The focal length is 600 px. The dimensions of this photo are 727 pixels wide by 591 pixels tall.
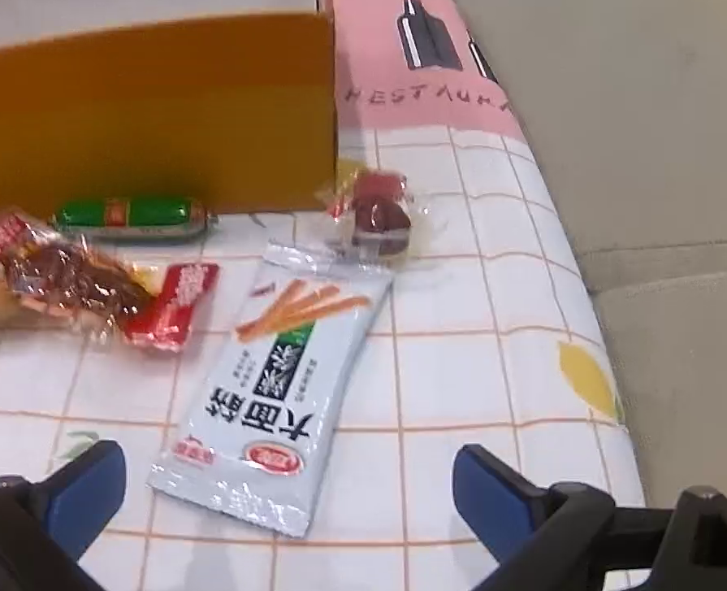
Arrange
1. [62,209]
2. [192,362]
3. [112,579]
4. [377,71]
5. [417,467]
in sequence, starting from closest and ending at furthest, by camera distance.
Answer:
1. [112,579]
2. [417,467]
3. [192,362]
4. [62,209]
5. [377,71]

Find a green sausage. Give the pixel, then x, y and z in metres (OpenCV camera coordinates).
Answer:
(131, 215), at (-0.117, -0.041, 0.292)

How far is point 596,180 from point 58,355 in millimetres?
335

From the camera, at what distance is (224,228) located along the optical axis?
31.6cm

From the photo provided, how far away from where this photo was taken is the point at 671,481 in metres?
0.24

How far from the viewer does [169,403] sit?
243mm

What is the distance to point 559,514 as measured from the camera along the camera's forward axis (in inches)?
3.35

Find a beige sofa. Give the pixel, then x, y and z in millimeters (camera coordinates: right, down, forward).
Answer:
[707, 167], at (256, -94, 391)

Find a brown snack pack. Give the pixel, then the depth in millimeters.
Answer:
(74, 272), 263 millimeters

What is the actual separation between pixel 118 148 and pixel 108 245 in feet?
0.17

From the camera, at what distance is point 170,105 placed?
267mm

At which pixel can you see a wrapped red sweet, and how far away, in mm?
[374, 215], 283 mm

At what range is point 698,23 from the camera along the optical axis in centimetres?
58.2

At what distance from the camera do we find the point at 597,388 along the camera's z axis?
25.9 centimetres

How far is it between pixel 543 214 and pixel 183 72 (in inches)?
8.32

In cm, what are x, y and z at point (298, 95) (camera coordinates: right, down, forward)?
(-2.9, -9.3, 27.2)

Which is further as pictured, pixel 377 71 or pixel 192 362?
pixel 377 71

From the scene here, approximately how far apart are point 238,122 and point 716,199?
0.32 meters

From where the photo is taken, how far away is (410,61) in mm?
446

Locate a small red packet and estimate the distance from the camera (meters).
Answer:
(175, 305), 0.265 meters

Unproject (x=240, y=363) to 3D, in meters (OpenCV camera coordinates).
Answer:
(-0.050, 0.028, 0.244)

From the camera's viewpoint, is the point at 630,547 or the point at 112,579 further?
the point at 112,579

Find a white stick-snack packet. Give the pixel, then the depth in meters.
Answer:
(277, 402), 0.234 meters
